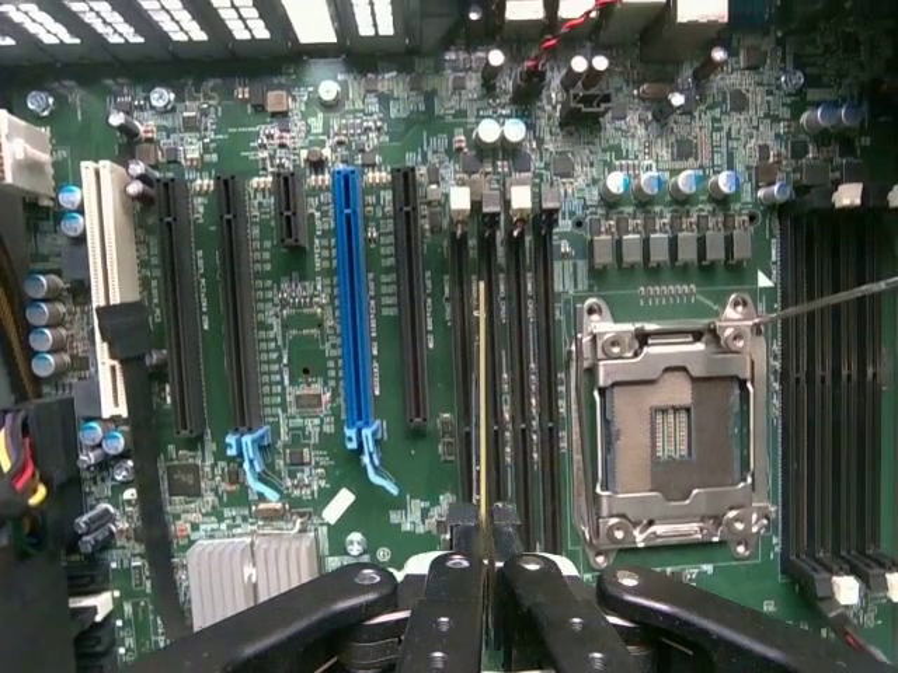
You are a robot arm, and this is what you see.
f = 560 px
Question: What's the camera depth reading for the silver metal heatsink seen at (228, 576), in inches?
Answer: The silver metal heatsink seen at (228, 576) sits 7.7 inches from the camera.

